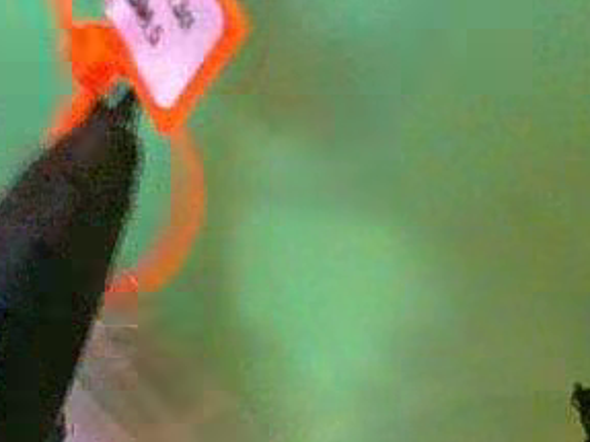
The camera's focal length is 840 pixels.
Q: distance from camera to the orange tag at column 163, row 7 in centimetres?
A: 9 cm
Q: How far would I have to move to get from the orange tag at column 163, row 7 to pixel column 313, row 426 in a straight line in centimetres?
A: 7 cm
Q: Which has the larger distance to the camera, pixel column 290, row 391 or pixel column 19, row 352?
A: Pixel column 290, row 391
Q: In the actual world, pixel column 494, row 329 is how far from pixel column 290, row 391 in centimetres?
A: 4 cm
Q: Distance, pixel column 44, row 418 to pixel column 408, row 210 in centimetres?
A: 6 cm
